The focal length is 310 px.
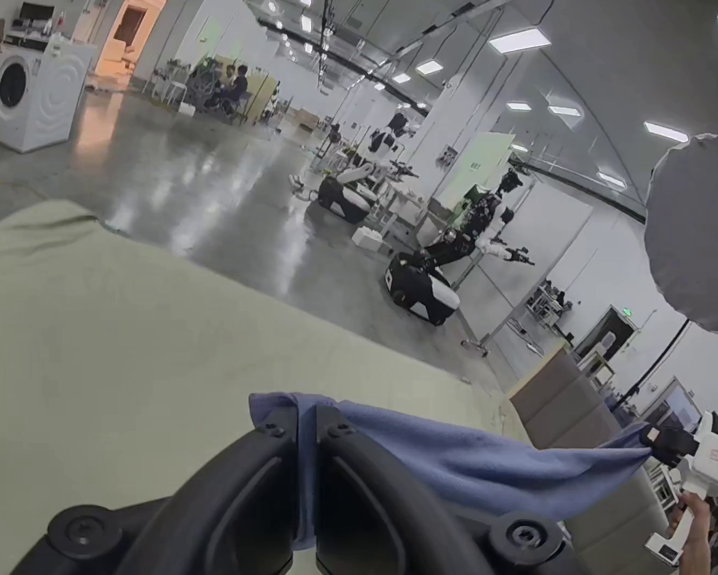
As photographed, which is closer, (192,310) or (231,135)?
(192,310)

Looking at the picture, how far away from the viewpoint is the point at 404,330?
2.372 meters

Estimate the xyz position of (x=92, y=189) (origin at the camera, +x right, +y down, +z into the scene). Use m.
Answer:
(-1.663, -0.626, 1.370)

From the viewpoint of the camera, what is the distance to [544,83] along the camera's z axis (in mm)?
5583

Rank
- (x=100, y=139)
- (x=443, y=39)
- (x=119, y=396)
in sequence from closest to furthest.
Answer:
(x=119, y=396) < (x=100, y=139) < (x=443, y=39)

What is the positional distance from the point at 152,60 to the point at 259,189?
474.0 centimetres

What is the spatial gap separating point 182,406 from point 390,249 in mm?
3502

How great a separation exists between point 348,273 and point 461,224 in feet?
3.640

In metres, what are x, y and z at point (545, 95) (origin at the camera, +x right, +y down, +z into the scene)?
(4.940, -4.668, 5.915)

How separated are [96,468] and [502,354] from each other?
3.913 m

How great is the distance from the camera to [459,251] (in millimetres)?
2632

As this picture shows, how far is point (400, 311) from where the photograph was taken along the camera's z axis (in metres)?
2.606

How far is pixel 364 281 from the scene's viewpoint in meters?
2.679

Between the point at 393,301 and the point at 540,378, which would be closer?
the point at 540,378

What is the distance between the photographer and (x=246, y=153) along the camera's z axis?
4072mm

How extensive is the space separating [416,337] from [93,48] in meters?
3.414

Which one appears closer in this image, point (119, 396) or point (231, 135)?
point (119, 396)

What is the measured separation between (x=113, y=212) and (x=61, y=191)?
0.395 meters

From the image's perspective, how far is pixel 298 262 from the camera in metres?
2.258

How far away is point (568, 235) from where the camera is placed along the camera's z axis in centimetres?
243.4

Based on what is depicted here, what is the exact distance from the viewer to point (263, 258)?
1991mm

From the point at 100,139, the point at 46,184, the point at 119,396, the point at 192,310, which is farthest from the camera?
the point at 100,139

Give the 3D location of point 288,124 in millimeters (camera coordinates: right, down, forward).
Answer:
(-1539, -3803, 6336)
